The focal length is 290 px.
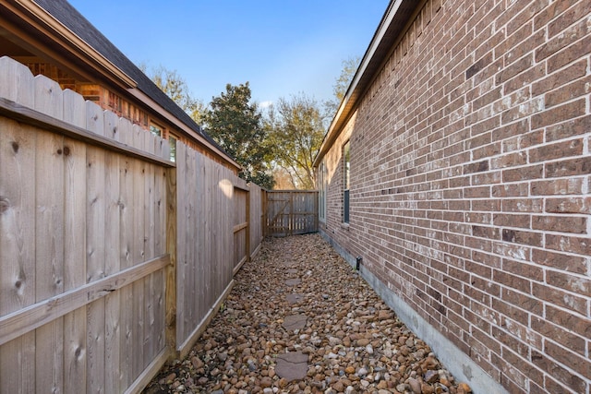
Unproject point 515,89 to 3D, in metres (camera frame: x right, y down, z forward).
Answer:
(1.29, -0.63, 1.70)

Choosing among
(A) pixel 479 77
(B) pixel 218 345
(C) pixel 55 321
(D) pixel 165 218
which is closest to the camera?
(C) pixel 55 321

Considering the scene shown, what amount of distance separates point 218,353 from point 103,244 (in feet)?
5.51

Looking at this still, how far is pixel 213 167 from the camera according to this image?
3701mm

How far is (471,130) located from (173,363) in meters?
3.01

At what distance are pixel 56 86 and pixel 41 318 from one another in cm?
102

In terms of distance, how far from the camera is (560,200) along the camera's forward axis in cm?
141

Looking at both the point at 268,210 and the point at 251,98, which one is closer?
the point at 268,210

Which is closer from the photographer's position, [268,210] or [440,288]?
[440,288]

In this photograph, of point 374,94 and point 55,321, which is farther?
point 374,94

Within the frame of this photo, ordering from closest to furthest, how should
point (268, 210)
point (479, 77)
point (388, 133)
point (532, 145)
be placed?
point (532, 145)
point (479, 77)
point (388, 133)
point (268, 210)

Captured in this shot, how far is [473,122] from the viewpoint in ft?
6.88

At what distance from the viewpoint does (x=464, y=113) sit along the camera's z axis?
7.24 feet

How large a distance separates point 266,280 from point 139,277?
144 inches

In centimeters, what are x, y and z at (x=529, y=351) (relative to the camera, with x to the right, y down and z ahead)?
(125, 82, 156)

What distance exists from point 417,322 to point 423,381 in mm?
696

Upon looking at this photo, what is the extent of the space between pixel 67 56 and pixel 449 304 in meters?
4.97

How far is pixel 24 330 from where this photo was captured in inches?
45.2

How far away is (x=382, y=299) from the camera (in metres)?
3.99

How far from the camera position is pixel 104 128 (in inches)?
64.7

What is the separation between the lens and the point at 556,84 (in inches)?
57.0

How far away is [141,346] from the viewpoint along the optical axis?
2070 millimetres

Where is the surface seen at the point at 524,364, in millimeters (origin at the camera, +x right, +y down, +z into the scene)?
(1244, 915, 1586)
